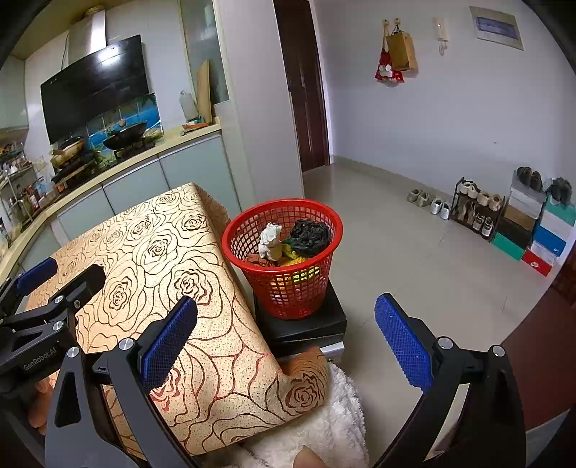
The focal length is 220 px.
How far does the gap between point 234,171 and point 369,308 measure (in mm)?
1040

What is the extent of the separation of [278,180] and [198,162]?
472 mm

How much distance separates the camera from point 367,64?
4.747 feet

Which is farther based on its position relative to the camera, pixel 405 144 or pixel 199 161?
pixel 405 144

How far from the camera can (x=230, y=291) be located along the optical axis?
27.1 centimetres

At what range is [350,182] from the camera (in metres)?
2.001

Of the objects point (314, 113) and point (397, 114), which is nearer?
point (397, 114)

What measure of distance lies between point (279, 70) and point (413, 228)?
1.271 metres

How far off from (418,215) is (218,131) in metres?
1.482

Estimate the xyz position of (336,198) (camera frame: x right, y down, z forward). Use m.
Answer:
(0.415, -0.310, 1.787)

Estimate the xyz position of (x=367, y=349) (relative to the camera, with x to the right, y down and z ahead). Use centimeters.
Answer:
(33.3, 46.5, 78.2)

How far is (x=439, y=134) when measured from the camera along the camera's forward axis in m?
1.295

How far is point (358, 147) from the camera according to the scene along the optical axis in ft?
6.902

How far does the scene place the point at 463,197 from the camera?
119.4 cm

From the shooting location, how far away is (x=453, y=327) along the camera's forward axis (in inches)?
29.12

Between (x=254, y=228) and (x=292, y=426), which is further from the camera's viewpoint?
(x=254, y=228)

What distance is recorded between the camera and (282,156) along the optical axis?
44.82 inches
